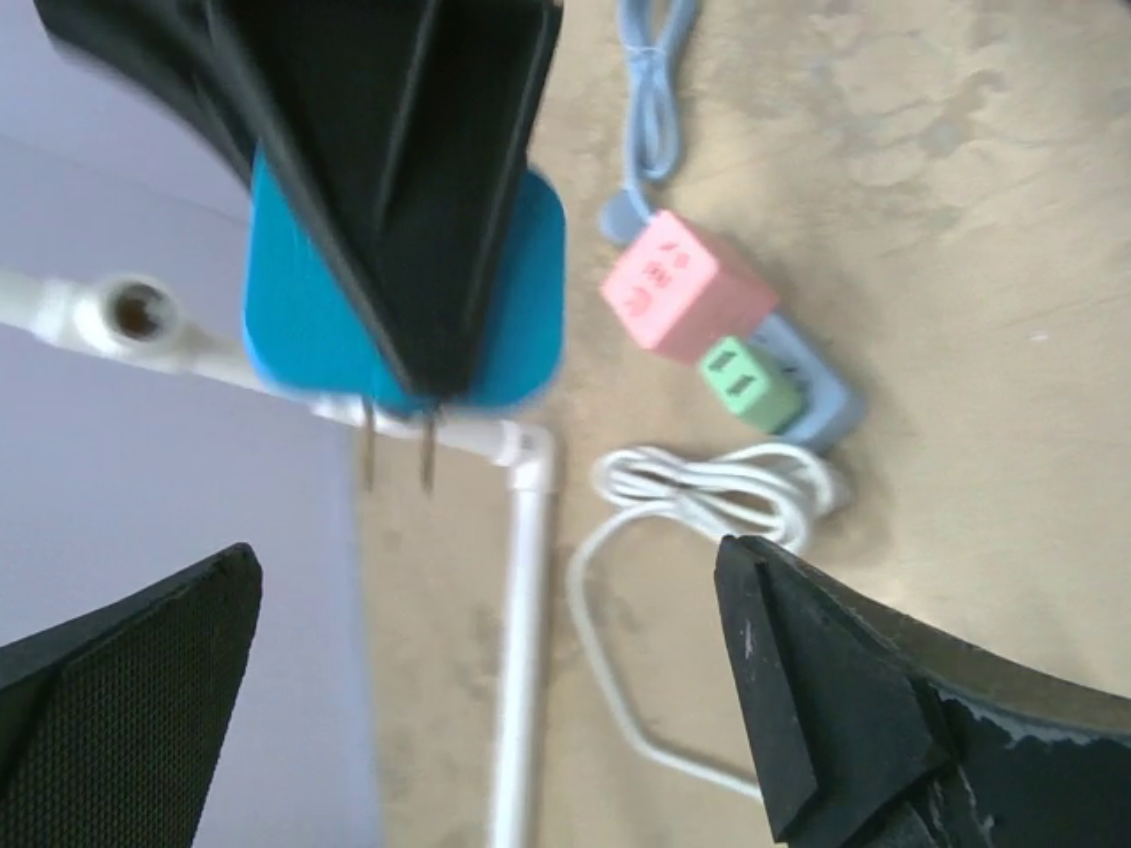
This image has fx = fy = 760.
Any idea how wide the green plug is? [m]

0.032 m

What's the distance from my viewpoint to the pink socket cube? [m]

0.384 m

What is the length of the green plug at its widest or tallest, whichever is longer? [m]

0.052 m

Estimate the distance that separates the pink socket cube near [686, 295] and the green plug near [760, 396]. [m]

0.065 m

